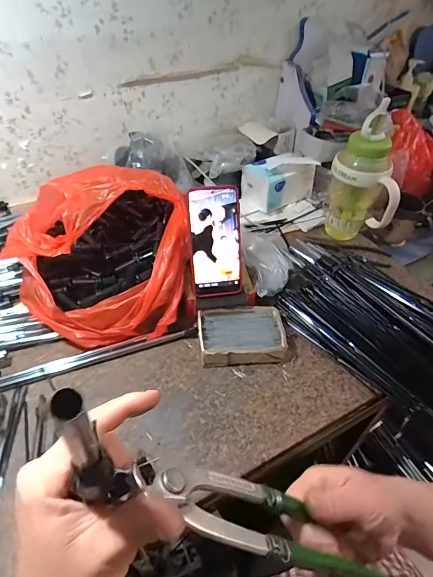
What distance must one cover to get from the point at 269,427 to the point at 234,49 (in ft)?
2.524

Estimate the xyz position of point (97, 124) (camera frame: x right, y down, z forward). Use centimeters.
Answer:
(-24.8, -34.1, 75.3)

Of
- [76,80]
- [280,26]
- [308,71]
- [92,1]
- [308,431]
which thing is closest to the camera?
[308,431]

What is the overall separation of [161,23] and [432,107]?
36.61 inches

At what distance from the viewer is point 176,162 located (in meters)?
0.735

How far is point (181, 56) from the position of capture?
0.737 m

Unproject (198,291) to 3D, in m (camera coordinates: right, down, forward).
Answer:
(-0.028, 0.004, 0.566)

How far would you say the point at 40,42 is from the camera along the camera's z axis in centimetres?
60.5

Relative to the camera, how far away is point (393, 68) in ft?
3.388

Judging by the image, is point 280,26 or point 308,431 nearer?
point 308,431

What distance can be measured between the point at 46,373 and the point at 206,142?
63.4cm

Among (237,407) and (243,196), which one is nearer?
(237,407)

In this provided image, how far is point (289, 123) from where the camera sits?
90.9 cm

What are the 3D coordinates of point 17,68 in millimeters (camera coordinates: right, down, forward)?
(-338, -374, 615)

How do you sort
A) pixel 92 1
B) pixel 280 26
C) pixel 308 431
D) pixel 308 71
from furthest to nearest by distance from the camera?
1. pixel 308 71
2. pixel 280 26
3. pixel 92 1
4. pixel 308 431

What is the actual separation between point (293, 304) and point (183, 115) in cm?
50.9

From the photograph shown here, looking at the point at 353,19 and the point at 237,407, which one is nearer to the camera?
the point at 237,407

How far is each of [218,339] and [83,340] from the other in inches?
7.95

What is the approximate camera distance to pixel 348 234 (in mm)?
776

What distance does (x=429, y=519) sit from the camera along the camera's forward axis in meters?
0.295

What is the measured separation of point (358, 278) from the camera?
60.5 cm

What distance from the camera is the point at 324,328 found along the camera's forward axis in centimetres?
58.7

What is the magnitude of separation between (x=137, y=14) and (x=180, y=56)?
0.110m
